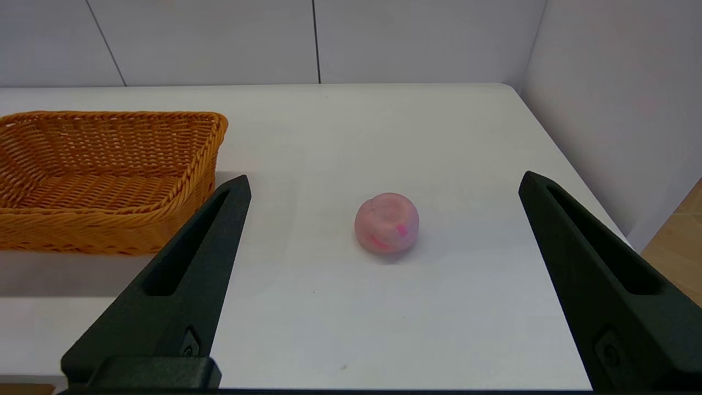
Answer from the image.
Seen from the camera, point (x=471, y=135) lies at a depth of 21.3 in.
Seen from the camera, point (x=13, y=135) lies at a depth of 17.6 in.
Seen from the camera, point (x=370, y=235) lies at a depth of 13.7 in.
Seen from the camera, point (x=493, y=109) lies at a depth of 23.7 in.
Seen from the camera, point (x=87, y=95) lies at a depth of 28.5 in.
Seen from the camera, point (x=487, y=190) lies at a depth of 17.3 in.
